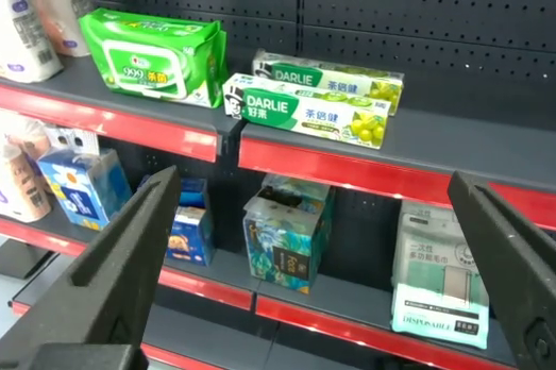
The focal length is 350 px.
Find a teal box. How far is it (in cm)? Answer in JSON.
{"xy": [84, 175], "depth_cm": 67.6}
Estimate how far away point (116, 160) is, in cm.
74.3
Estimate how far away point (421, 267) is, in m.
0.669
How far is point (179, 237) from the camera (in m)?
0.683
